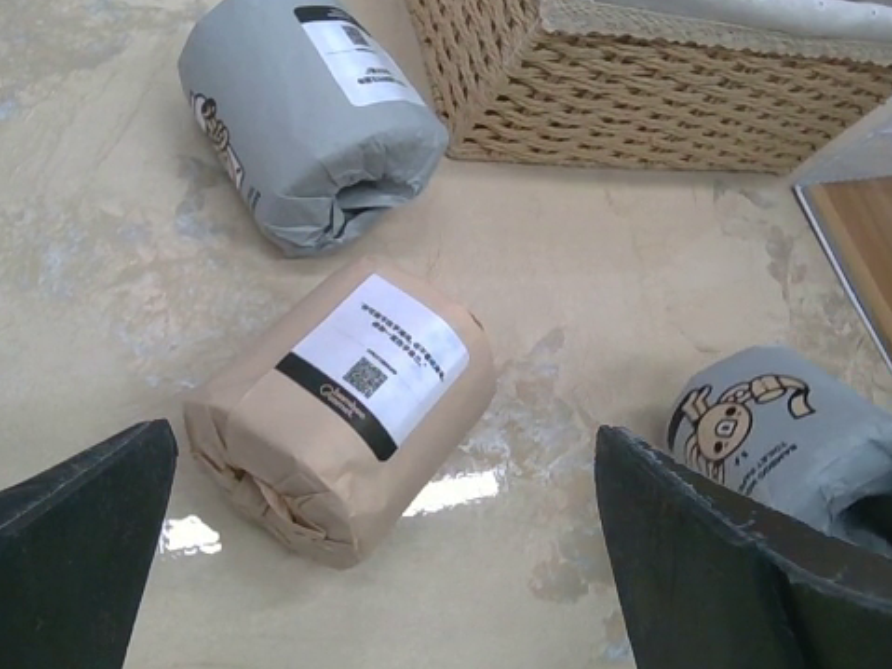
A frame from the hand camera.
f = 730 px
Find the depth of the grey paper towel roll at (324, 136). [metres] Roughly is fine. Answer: From the viewpoint of this photo, the grey paper towel roll at (324, 136) is 0.36 m away.
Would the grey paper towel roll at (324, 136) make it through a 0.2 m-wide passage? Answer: yes
